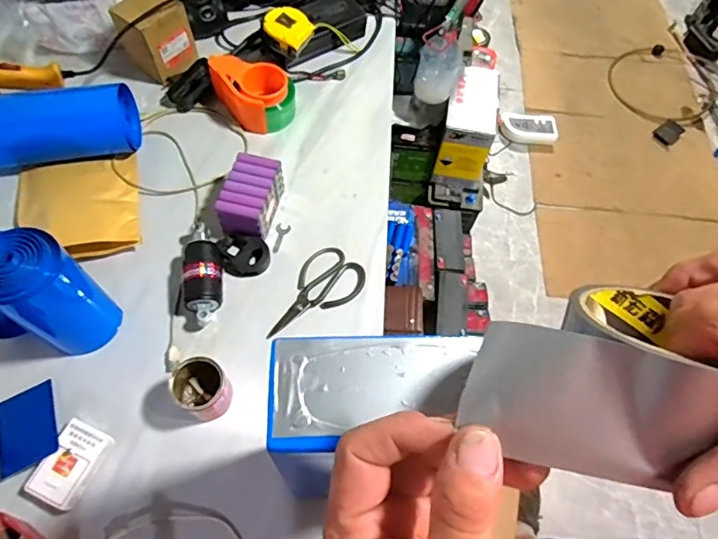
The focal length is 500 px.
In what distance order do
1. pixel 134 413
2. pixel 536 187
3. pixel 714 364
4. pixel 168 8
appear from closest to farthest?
pixel 714 364 → pixel 134 413 → pixel 168 8 → pixel 536 187

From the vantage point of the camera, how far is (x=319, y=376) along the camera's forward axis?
305 mm

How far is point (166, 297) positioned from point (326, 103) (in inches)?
17.19

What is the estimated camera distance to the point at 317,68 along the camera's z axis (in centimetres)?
93.1

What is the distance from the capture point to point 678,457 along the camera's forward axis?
0.685 ft

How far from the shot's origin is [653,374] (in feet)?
0.660

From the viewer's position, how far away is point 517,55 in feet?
6.807

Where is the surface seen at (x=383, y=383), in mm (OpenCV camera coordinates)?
(15, 70, 306)

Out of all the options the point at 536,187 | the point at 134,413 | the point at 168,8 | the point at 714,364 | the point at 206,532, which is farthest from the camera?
the point at 536,187

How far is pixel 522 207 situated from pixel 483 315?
54.2 centimetres

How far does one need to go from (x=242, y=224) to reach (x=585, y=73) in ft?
6.099

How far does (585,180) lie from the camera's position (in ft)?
5.927

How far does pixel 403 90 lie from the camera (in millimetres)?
1386

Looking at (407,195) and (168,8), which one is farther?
(407,195)

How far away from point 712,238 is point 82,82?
73.77 inches

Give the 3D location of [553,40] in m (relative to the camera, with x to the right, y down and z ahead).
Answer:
(0.829, -0.974, 2.119)

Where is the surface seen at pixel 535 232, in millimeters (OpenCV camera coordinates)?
(594, -123, 1672)

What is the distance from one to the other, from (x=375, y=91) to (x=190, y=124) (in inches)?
13.12

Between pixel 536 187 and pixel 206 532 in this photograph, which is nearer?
pixel 206 532

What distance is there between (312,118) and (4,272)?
527mm

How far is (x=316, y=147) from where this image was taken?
0.843 m

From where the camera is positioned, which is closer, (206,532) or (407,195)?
(206,532)

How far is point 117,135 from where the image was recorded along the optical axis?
77.7cm
